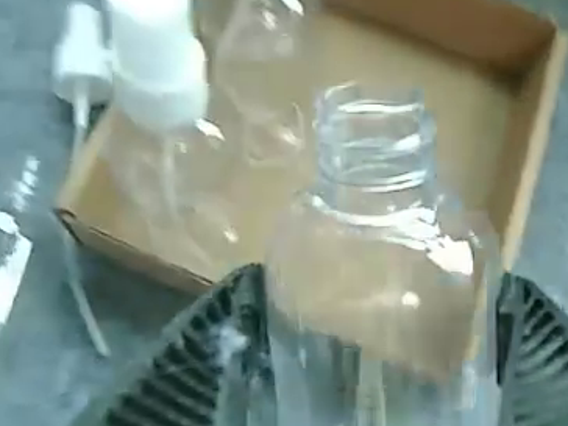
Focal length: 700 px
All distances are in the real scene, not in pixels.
* **pixel (41, 119) to pixel (152, 10) straight line:** 17cm
* **pixel (170, 120) camera range:** 18cm
* **distance from camera to pixel (152, 10):** 15cm
* **pixel (69, 142) range from camera:** 30cm
* **camera range to pixel (532, 266):** 28cm
* **closer one (pixel (41, 119), pixel (41, 423)):** Pixel (41, 423)
* **pixel (86, 379) depth estimate:** 27cm
